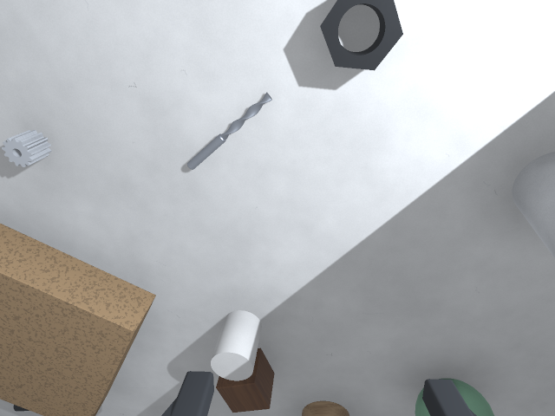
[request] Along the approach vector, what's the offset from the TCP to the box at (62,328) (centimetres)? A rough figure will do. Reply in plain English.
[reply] The forward offset of the box at (62,328) from the gripper's fingertips along the gripper's axis is 16 centimetres.
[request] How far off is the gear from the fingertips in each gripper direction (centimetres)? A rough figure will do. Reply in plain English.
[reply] The arm brings its fingertips to the gear by translating the gripper 20 centimetres to the left, 6 centimetres up and 15 centimetres forward.
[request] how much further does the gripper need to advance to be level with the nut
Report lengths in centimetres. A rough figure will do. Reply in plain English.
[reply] The remaining forward travel before the fingers are even with the nut is 11 centimetres.
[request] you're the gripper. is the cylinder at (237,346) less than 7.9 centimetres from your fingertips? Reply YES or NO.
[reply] NO
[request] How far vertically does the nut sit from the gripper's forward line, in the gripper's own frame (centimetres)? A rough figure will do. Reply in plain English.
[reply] To line the gripper up with the nut in its own frame, it must move 12 centimetres up.
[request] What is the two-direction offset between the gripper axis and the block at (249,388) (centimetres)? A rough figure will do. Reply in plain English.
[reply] Centering the claw on the block at (249,388) means moving it 5 centimetres to the left and 16 centimetres down.
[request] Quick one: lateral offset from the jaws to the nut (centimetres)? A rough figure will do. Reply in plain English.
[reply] Compared with the fingertips, the nut sits off to the side by 4 centimetres to the right.
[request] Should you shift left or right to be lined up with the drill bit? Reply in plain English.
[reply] To center on the drill bit, the arm must translate left.
